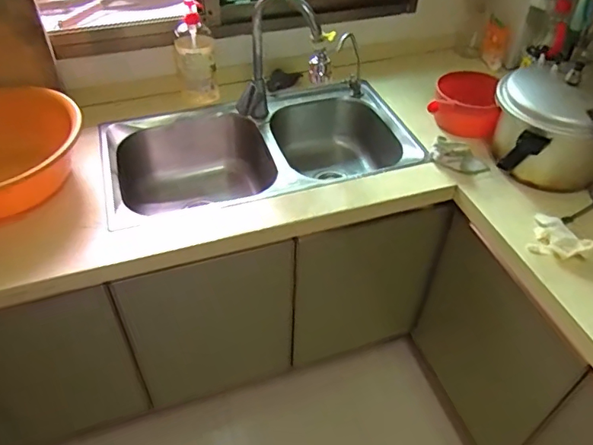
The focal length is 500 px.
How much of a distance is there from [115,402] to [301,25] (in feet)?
3.872

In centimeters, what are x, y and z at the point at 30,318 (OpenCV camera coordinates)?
(-68.5, 24.5, 128.2)

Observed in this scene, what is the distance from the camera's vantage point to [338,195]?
1074mm

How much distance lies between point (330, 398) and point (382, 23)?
1.295m

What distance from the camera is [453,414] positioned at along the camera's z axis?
5.591 feet

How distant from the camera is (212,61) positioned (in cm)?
122.9

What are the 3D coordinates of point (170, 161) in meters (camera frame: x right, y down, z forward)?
(-0.339, -0.165, 1.325)

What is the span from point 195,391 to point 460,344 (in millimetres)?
860

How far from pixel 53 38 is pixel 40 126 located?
207mm

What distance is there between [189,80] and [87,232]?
50.7cm

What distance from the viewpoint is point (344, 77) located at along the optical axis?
4.445ft

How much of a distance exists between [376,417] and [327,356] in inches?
14.14

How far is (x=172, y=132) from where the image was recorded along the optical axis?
1276mm

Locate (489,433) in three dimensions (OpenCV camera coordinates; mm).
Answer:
(597, 649, 1603)

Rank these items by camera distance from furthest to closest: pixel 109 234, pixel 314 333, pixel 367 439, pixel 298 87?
pixel 367 439 → pixel 314 333 → pixel 298 87 → pixel 109 234

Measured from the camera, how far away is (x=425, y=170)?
1139 millimetres

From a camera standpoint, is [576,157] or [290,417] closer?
[576,157]

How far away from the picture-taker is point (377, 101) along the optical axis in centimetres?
136.4

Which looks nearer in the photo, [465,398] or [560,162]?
[560,162]

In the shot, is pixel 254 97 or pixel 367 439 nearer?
pixel 254 97

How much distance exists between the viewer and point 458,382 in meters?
1.692

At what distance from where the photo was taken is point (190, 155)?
1.335m

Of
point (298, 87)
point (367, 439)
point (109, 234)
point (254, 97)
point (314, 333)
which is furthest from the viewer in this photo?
point (367, 439)
